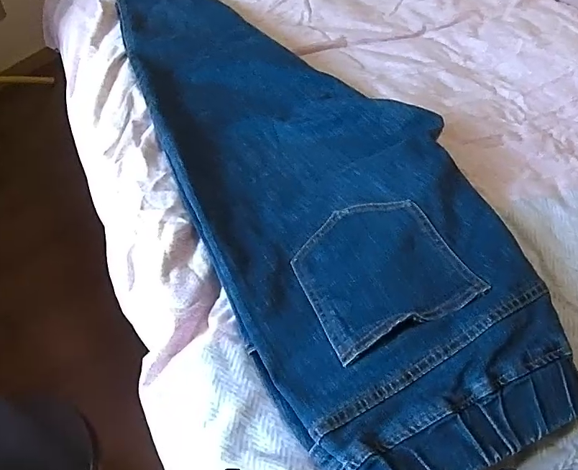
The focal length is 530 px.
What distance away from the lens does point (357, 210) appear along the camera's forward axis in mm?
432

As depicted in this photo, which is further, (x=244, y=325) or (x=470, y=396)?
(x=244, y=325)

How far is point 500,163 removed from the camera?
0.498 m

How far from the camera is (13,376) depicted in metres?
1.060

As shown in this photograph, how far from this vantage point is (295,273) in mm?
407

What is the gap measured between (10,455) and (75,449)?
221mm

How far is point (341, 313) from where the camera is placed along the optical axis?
1.219 ft

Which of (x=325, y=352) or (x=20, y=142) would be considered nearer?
(x=325, y=352)

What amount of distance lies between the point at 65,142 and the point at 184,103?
1138 millimetres

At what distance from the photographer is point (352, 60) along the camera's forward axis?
64.5 centimetres

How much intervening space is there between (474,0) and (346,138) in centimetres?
41.7

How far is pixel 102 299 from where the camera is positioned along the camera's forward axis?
3.771 ft

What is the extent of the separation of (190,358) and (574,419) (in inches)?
11.50

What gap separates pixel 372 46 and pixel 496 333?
1.510 feet

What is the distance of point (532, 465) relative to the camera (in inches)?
12.14

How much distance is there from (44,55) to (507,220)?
1.976 meters

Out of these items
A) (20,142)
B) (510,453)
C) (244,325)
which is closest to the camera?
(510,453)

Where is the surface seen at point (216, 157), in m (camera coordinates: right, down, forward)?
(-0.072, -0.077, 0.517)

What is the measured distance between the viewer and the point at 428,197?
1.393 ft

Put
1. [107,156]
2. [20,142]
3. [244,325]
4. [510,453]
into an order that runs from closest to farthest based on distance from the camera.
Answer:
[510,453] < [244,325] < [107,156] < [20,142]

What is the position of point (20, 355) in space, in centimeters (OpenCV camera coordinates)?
(-62.2, 24.2, 108.9)

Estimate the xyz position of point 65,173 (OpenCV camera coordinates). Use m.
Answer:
(-0.645, -0.201, 1.450)

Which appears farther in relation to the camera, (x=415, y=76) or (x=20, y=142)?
(x=20, y=142)
